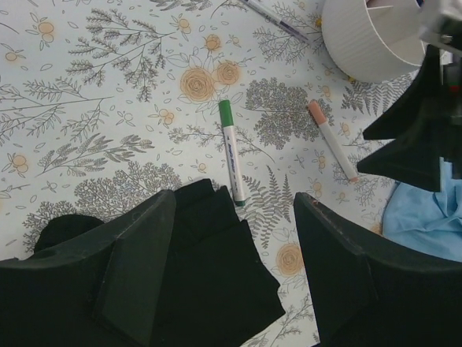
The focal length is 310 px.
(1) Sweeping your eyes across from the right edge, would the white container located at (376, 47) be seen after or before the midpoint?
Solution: Before
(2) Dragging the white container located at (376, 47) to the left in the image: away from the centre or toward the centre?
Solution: Toward the centre
